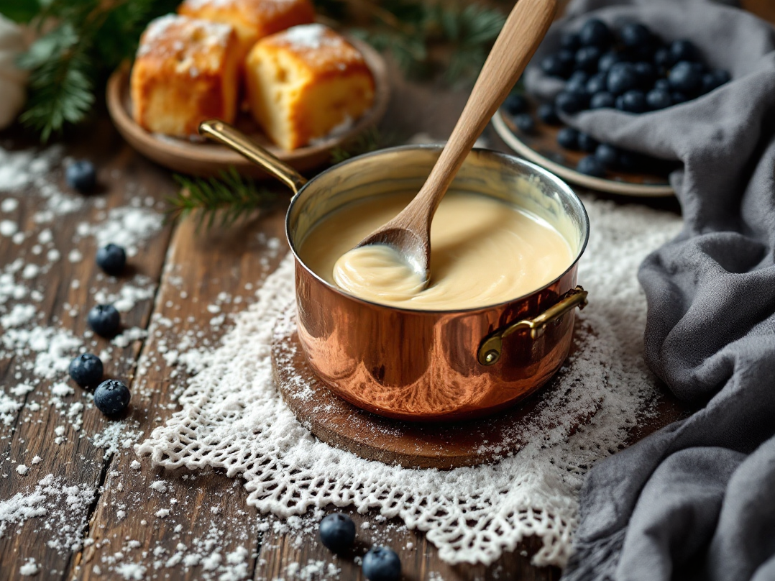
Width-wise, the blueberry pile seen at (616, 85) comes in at 12.0 cm.
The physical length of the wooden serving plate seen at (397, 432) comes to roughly 14.3 cm.
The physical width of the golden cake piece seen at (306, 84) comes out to 7.8 cm.
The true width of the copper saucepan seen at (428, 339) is 13.8 cm.
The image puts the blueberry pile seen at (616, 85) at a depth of 76.7 cm.
